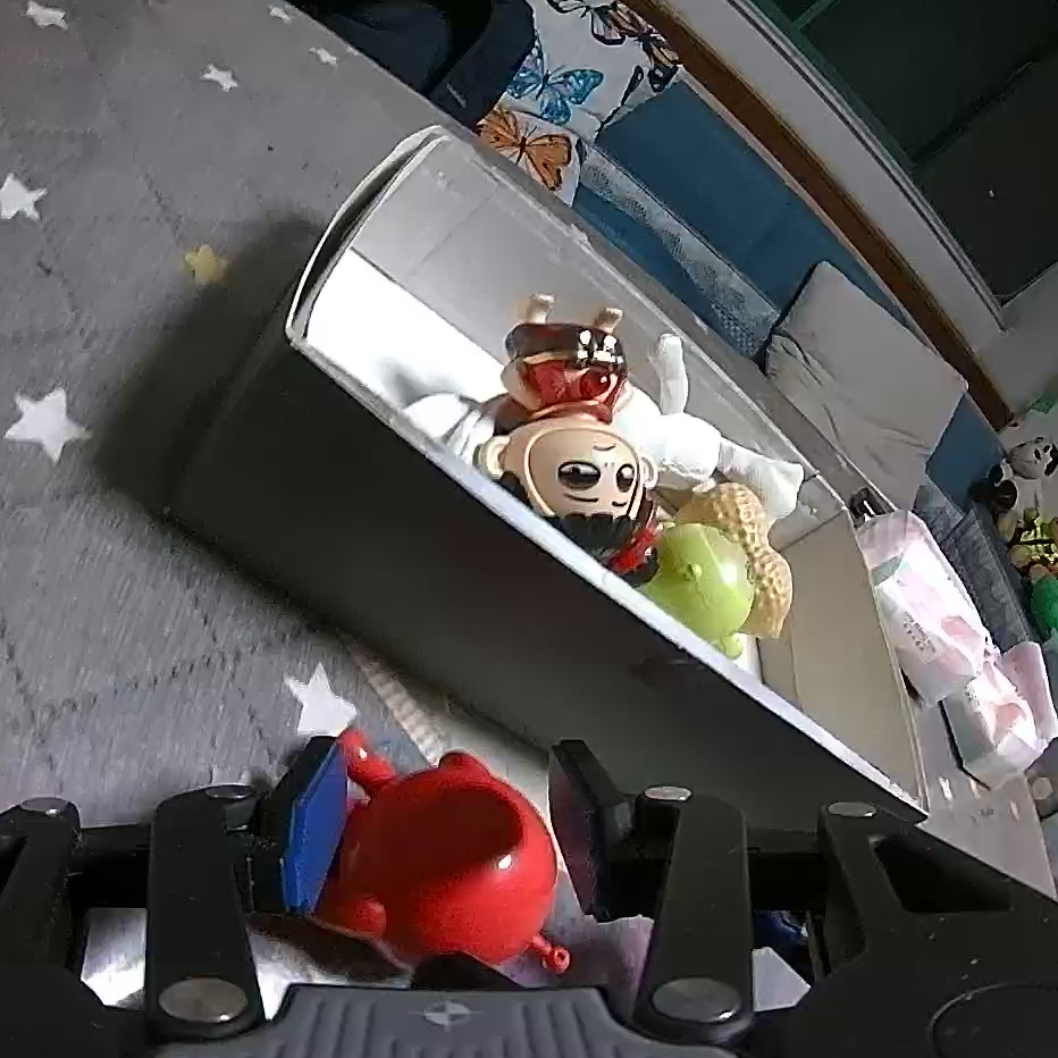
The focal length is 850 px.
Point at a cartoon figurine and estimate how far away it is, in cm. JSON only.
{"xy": [706, 578], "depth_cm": 29.6}
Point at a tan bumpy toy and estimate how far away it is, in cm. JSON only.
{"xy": [719, 501], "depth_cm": 36.0}
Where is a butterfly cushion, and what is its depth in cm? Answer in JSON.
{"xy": [593, 60], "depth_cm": 142.3}
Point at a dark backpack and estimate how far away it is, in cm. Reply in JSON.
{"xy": [417, 3], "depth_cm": 107.7}
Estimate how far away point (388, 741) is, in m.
0.23
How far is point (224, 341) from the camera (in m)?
0.27
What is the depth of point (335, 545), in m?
0.21
